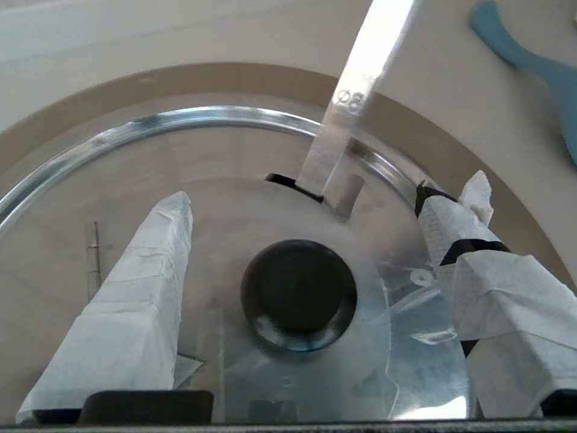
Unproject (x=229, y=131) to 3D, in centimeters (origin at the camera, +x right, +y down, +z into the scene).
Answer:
(-3.1, -4.5, 20.3)

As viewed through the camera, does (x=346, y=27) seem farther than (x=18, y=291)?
Yes

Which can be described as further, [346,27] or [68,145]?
[346,27]

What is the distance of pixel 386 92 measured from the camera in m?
0.23

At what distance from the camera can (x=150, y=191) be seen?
0.610 feet

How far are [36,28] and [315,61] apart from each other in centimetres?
16.2

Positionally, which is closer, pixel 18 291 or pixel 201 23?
pixel 18 291

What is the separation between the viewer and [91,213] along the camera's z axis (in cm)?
17.9

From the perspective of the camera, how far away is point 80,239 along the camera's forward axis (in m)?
0.17

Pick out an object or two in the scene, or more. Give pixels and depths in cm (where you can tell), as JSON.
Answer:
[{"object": "round brushed-steel lid", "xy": [71, 241], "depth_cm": 17.2}, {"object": "slanting ladle handle", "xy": [352, 95]}]

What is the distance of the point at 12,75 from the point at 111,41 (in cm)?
5.9

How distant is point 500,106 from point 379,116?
0.08 metres

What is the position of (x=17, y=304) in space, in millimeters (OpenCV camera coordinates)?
(-114, 37, 157)

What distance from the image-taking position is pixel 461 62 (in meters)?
0.25

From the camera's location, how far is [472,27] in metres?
0.27

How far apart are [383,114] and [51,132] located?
178 millimetres

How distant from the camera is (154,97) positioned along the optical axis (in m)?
0.21

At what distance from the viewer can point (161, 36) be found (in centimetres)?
23.6
